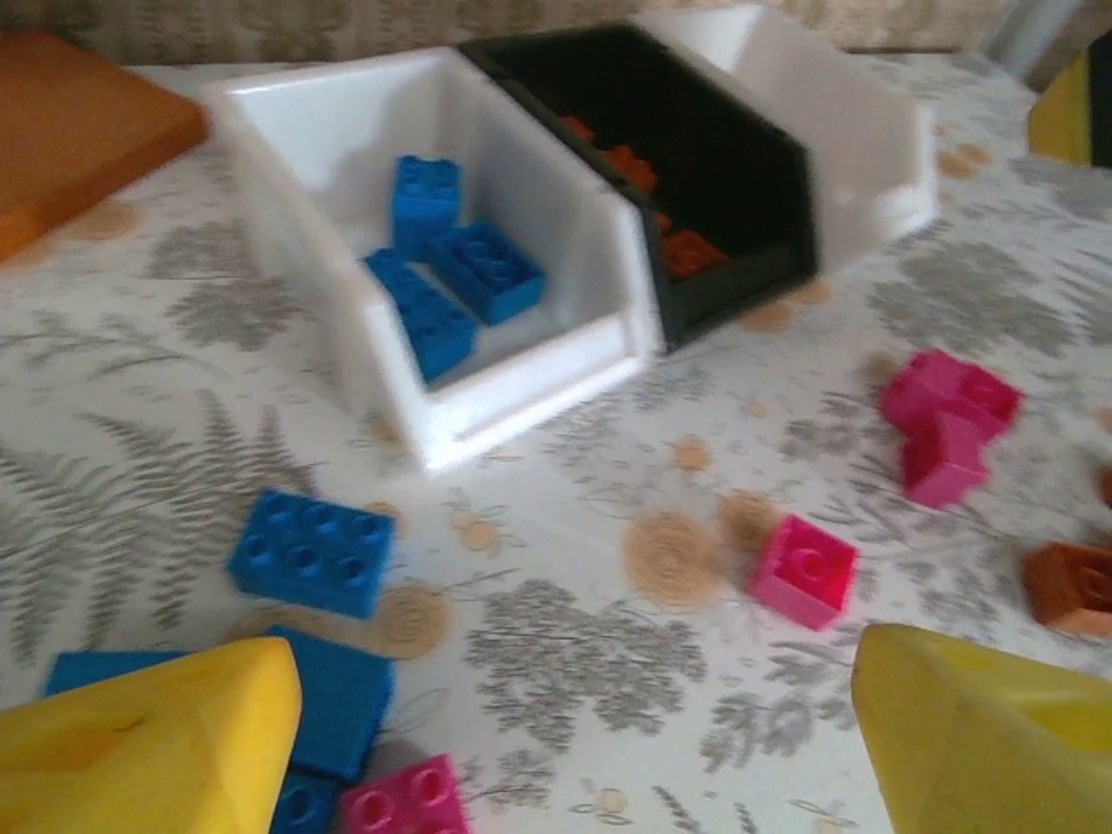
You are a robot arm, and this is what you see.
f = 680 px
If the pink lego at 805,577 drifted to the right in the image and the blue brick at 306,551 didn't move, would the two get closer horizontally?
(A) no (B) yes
A
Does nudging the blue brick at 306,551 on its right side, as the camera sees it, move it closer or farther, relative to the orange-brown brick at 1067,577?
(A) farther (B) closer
A
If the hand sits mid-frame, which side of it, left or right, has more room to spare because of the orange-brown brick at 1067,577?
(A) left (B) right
A
